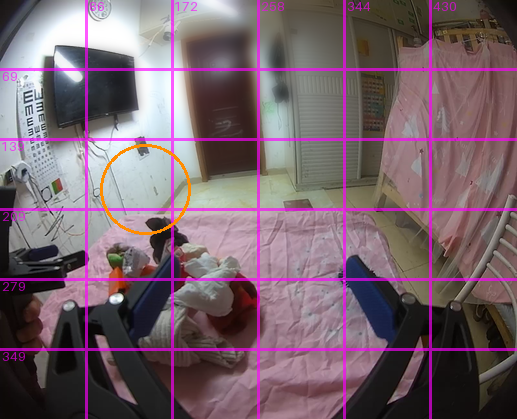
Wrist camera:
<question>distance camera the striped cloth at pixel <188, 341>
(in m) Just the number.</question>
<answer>0.15</answer>
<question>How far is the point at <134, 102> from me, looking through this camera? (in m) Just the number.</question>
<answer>1.32</answer>
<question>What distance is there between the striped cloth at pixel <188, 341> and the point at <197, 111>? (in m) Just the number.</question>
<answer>2.64</answer>
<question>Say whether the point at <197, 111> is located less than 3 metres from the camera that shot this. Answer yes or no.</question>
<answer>Yes.</answer>
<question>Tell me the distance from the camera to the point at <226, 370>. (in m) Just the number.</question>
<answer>0.14</answer>
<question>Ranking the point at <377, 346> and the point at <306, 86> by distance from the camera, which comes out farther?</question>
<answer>point at <306, 86></answer>
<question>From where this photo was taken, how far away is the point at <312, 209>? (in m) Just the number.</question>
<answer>1.81</answer>
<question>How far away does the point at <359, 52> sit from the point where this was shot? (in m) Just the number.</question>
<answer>1.45</answer>
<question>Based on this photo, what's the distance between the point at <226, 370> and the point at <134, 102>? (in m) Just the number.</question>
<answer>1.92</answer>
